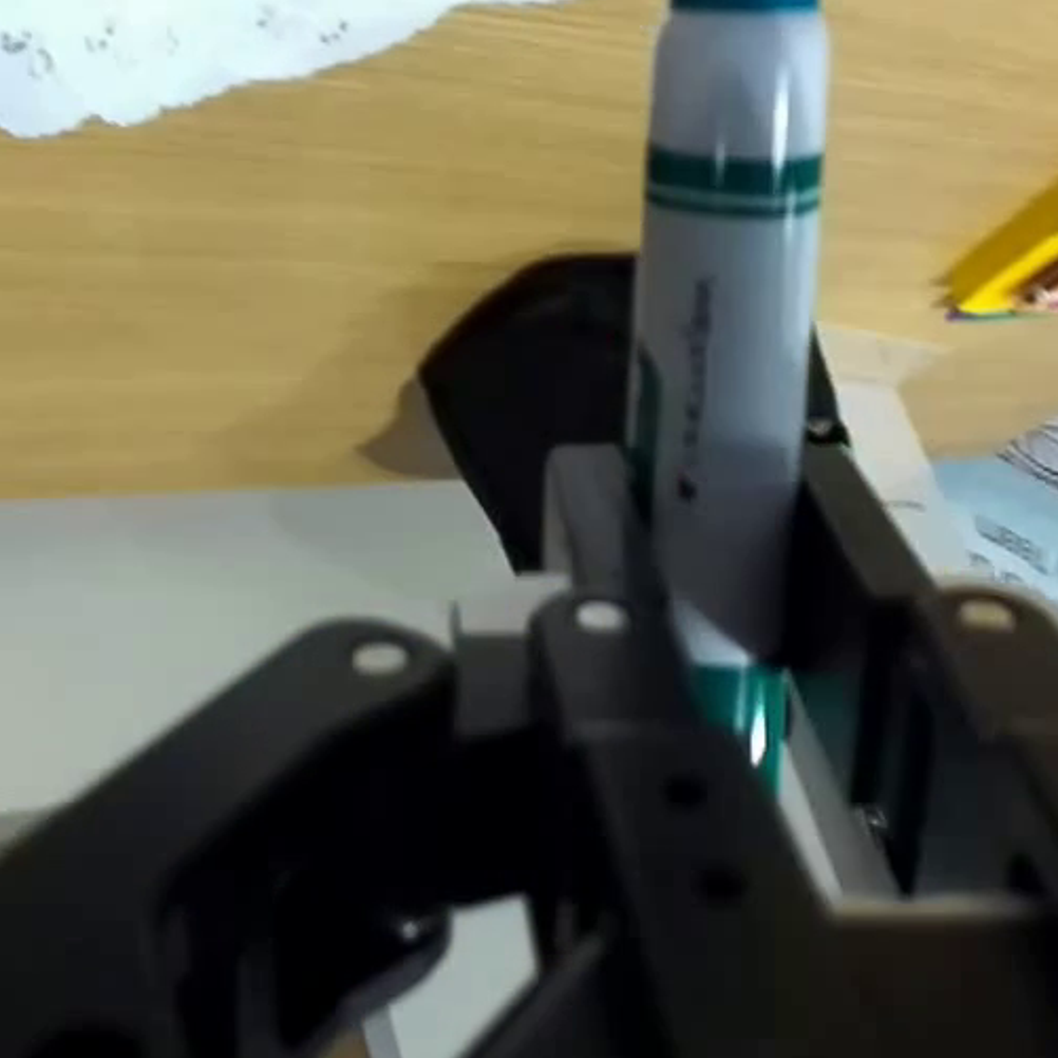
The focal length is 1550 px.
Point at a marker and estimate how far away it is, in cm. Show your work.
Pixel: (746, 298)
Opposite edges: (646, 193), (818, 201)
Size in pixels = √((818 - 646)² + (201 - 193)²) = 172 px
True size ≈ 1.6 cm
Distance = focal length × true size / size in pixels = 1550 × 1.6 / 172 = 14.4 cm
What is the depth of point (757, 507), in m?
0.154
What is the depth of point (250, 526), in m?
0.933
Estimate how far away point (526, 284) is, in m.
0.770
